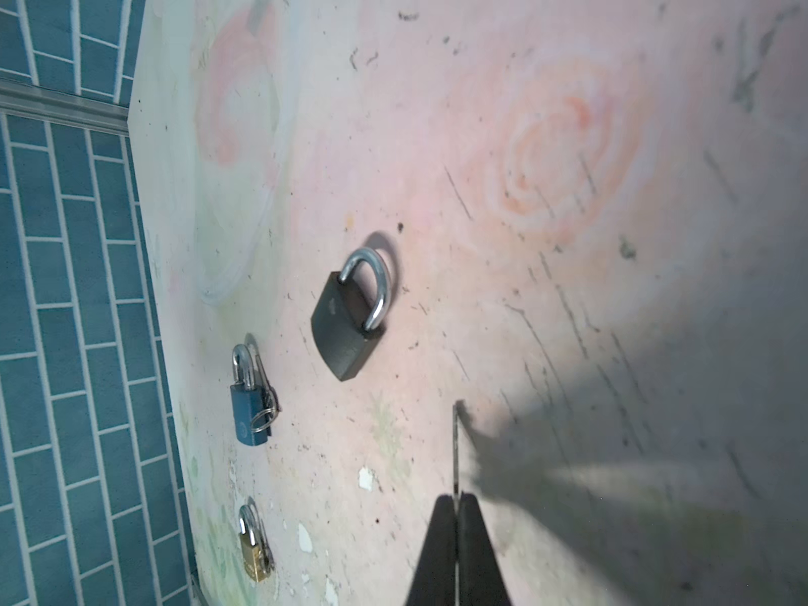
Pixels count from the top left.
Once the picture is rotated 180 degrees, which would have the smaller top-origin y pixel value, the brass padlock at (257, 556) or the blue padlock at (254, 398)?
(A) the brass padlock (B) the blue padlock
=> A
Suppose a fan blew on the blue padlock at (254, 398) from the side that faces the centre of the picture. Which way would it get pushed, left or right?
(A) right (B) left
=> B
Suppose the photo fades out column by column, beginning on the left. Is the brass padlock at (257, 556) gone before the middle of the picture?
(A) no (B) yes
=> B
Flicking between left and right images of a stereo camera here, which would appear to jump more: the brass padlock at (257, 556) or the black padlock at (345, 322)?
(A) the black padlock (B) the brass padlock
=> A
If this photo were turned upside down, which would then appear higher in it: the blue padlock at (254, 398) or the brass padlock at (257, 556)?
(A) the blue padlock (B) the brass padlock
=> B
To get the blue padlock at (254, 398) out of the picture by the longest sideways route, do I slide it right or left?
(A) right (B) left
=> A
